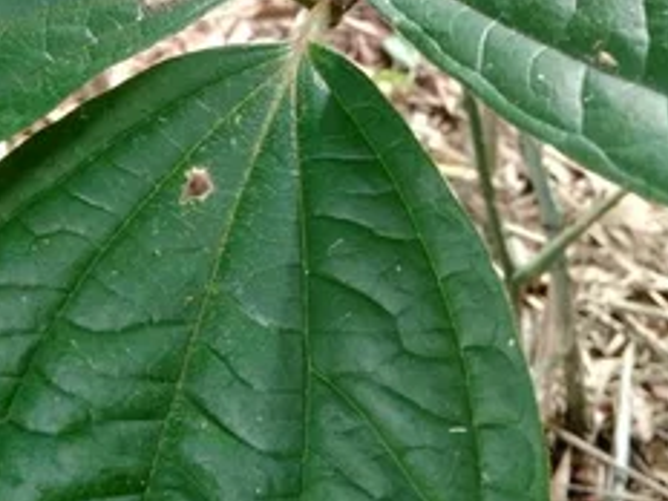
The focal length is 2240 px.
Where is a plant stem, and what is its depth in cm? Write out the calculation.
Position in the image: (488, 185)
Edges: (470, 93), (508, 283)
Size in pixels = sqrt((508 - 470)^2 + (283 - 93)^2) = 194 px
Actual size: about 4.9 cm
Distance from the camera = focal length * actual size / size in pixels = 2240 * 4.9 / 194 = 56.6 cm
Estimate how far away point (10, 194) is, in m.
0.485
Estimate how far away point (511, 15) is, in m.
0.455
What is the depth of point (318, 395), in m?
0.464
